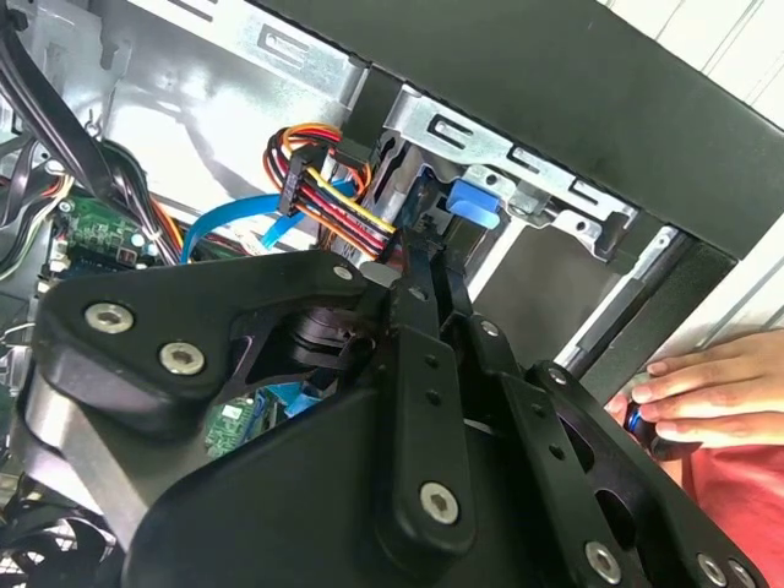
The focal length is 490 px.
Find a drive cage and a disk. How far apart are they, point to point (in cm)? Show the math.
Drive cage: at (539, 172), depth: about 13.9 cm
Disk: at (472, 202), depth: about 15.0 cm
Gap across the image: about 1.9 cm
Depth gap = 15.0 - 13.9 = 1.1 cm
Straight-line distance = sqrt(gap across the image^2 + depth gap^2) = sqrt(1.9^2 + 1.1^2) = 2.2 cm
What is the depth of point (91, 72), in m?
0.21
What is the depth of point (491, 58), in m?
0.12
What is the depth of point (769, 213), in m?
0.15
